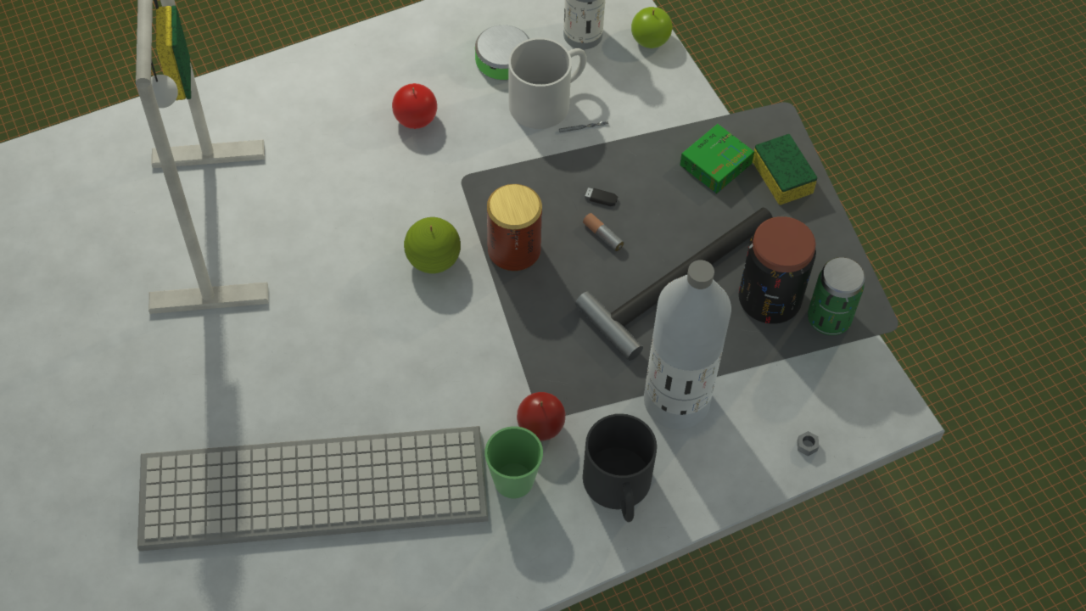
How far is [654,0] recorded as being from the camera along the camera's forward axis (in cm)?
361.6

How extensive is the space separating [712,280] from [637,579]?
3.841ft

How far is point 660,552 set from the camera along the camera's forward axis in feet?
6.486

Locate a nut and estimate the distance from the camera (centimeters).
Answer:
[805, 448], 204.1 centimeters

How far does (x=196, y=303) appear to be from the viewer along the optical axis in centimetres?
214.2

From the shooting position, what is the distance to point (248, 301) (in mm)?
2146

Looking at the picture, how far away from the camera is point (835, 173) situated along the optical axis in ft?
11.044

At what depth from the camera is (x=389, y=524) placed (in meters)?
1.975

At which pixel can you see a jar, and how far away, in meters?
(777,270), 2.044 meters

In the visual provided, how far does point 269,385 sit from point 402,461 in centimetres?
21.6

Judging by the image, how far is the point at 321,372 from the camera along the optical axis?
210.3 centimetres

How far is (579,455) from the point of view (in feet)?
6.711

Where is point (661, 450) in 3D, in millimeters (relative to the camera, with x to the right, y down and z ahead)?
(153, 187, 2051)

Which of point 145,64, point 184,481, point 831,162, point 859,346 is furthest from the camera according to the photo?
point 831,162

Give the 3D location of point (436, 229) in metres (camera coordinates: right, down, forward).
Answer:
(-0.144, -0.103, 2.140)

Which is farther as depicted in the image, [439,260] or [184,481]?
[439,260]

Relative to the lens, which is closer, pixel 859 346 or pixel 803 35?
pixel 859 346

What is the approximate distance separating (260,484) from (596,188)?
63.9 centimetres

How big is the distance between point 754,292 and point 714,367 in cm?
18.7
